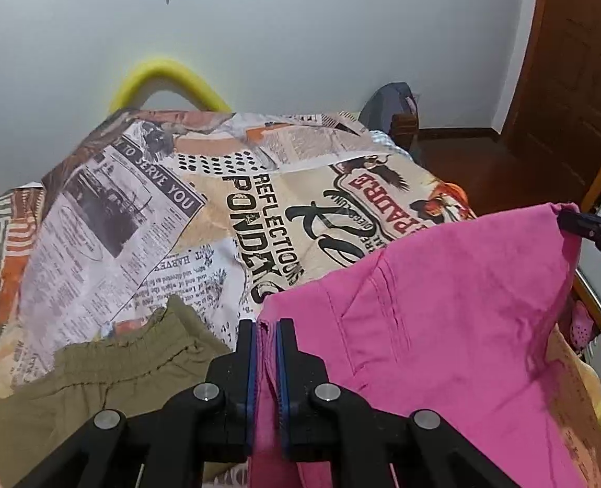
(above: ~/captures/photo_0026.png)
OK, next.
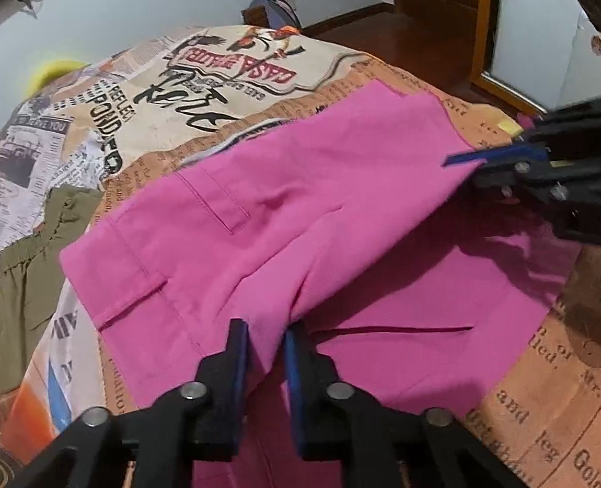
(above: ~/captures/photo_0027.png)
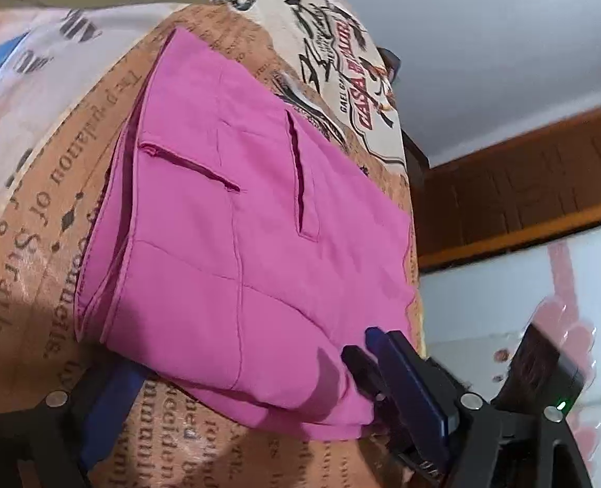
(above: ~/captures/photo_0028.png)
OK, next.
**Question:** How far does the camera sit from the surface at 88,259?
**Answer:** About 9.3 centimetres from the camera.

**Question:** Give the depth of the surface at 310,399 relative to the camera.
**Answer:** I'd estimate 13.6 centimetres.

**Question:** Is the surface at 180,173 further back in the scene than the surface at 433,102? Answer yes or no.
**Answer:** No.

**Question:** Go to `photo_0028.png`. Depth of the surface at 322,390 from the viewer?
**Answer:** Roughly 14.3 centimetres from the viewpoint.

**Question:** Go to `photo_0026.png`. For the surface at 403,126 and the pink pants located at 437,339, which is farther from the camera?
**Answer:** The more distant is the surface at 403,126.

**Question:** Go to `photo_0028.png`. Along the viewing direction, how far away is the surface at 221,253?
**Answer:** It's 12.3 centimetres away.

